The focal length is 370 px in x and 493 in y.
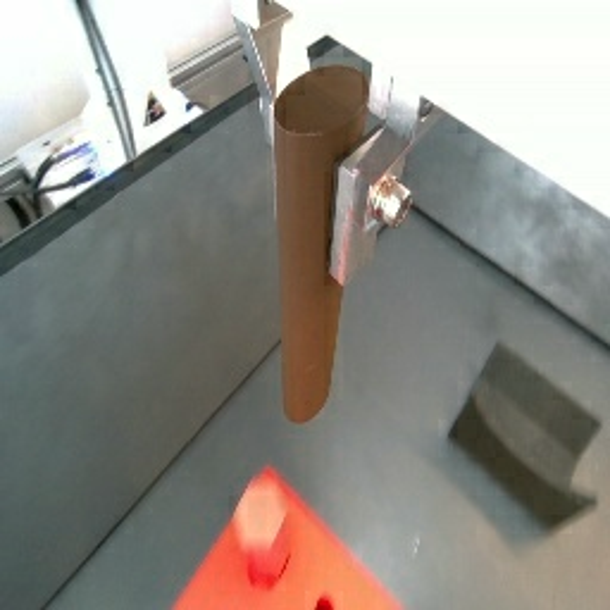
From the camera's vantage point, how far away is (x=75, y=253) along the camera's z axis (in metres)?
0.35

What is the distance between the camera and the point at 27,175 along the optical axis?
650mm

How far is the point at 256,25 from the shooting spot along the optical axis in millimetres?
111

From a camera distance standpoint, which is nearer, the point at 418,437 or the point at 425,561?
the point at 425,561

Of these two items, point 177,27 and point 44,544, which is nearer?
point 44,544

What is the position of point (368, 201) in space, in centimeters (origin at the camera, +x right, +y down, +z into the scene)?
(2.1, -2.4, 11.1)

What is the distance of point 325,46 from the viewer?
0.53 metres

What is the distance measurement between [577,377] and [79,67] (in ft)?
3.30

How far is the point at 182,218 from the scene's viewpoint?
0.41m

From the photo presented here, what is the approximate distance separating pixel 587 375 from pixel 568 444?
9.9 centimetres

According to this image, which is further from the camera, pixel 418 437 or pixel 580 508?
pixel 418 437

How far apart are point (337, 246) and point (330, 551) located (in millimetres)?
262

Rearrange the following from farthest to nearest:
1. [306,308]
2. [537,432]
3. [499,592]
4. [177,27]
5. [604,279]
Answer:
[177,27] → [604,279] → [537,432] → [499,592] → [306,308]

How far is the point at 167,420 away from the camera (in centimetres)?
40.6

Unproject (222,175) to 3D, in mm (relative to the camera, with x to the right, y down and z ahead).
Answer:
(-88, -116, 436)

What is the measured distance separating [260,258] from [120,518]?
10.36 inches

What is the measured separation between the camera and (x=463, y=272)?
21.60 inches

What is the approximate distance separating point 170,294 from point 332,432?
0.22 m

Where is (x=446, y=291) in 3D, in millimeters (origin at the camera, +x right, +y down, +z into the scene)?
(212, -17, 531)

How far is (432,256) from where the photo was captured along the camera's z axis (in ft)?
1.85

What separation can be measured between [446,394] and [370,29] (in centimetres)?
42.5

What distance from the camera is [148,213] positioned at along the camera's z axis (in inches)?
15.43

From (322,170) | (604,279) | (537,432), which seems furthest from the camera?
(604,279)
